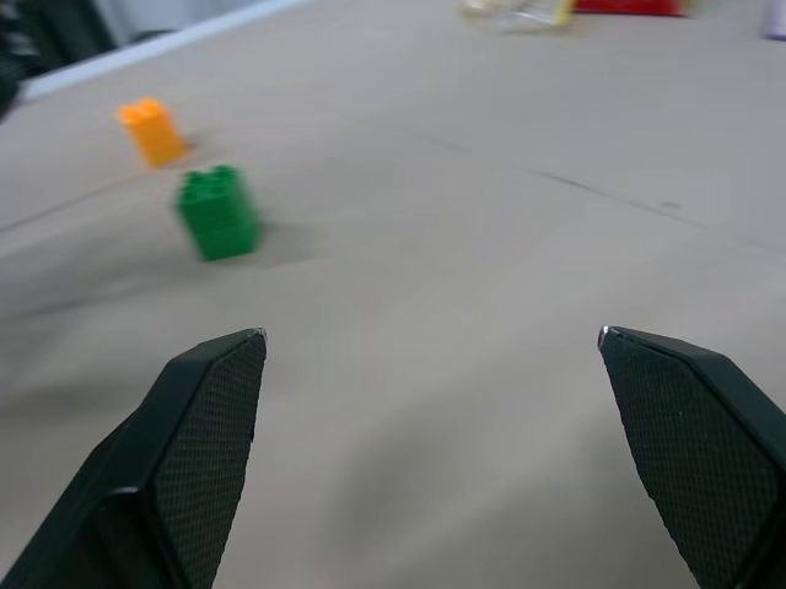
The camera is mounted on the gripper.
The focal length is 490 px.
Prompt: For a 2 centimetres opening, is the orange cube @ (154, 130) narrow enough? (yes/no)
Response: No.

Prompt: How much distance separates the camera from the green cube @ (219, 212) (cm)? Round it.
Response: 24 centimetres.

